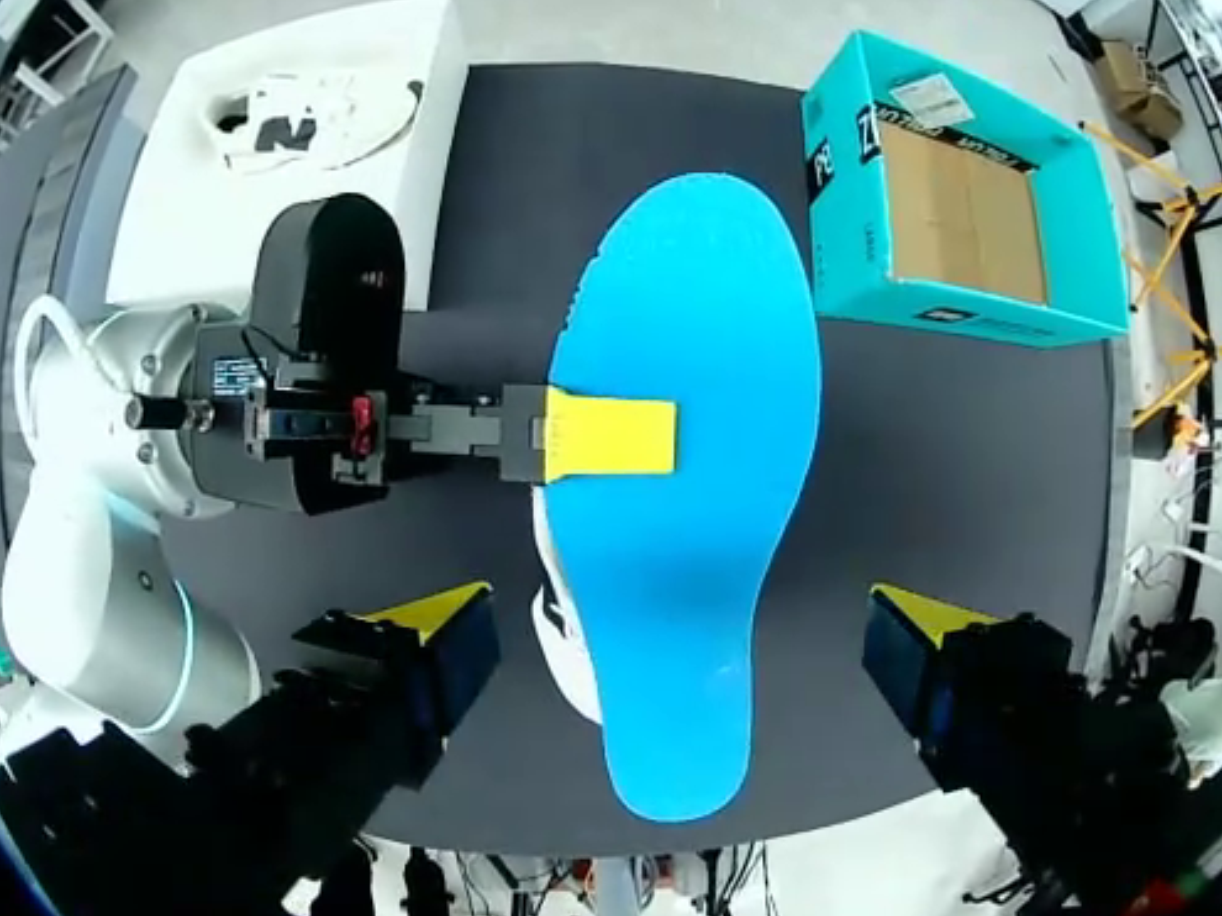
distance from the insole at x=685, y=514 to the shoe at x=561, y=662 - 36.5 cm
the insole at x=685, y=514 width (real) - 8.0 cm
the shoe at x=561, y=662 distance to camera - 43.7 cm
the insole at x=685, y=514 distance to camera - 16.1 cm
